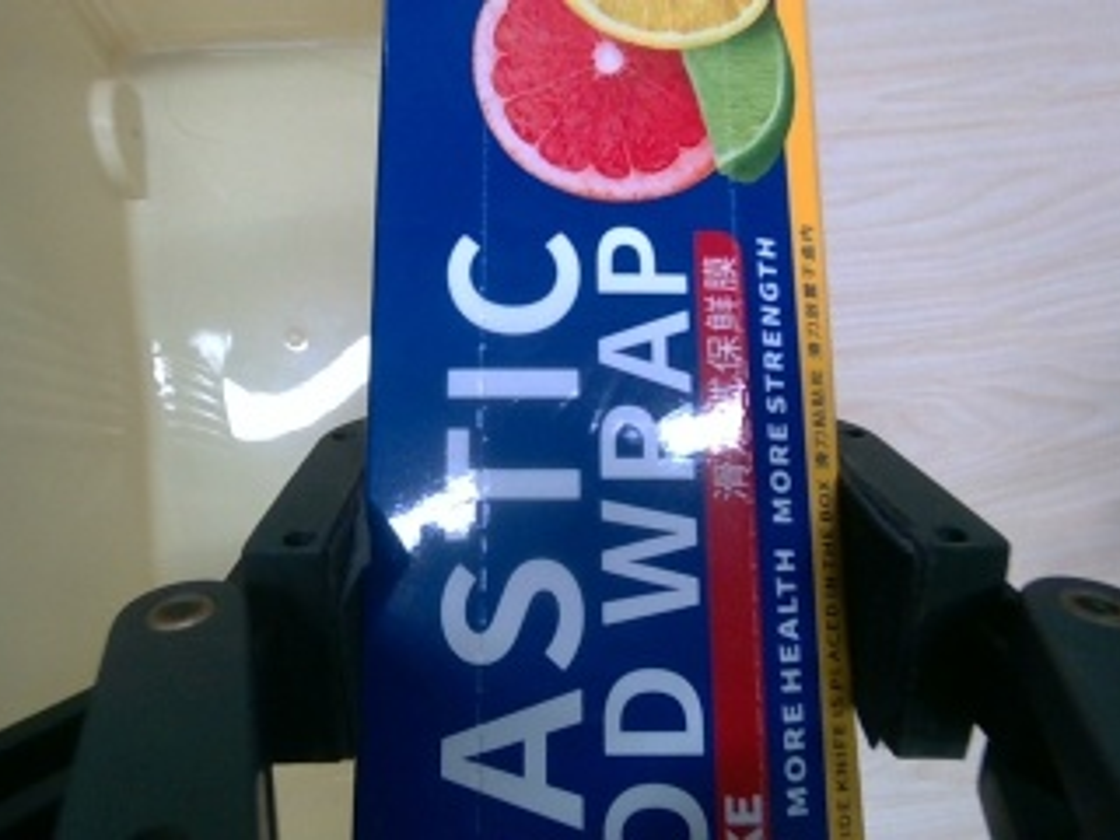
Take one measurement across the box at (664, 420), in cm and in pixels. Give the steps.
Physical size ~ 5.4 cm
Opposite edges: (369, 420), (834, 420)
Apparent size = 834 - 369 = 465 px
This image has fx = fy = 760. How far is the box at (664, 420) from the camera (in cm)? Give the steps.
Depth = focal length * physical size / apparent size = 760 * 5.4 / 465 = 8.8 cm
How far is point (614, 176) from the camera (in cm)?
9.2
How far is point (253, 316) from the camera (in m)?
0.352
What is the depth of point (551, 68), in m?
0.095
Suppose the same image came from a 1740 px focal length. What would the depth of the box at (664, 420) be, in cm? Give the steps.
Depth = focal length * physical size / apparent size = 1740 * 5.4 / 465 = 20.2 cm
